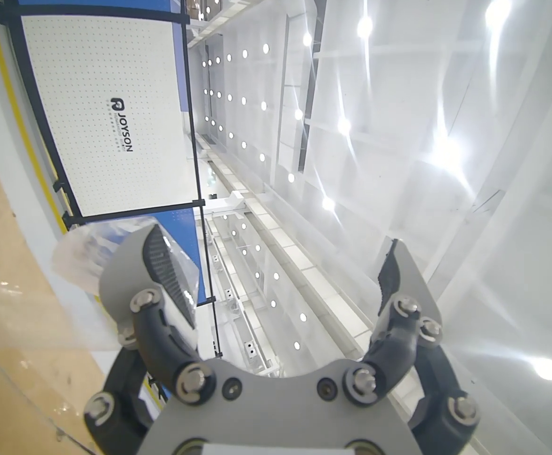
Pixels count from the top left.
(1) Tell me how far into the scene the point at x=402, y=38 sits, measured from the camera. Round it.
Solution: 3.9 m
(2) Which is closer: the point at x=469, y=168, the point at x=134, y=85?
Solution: the point at x=134, y=85
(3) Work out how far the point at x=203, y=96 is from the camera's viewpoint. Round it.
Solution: 10.6 m
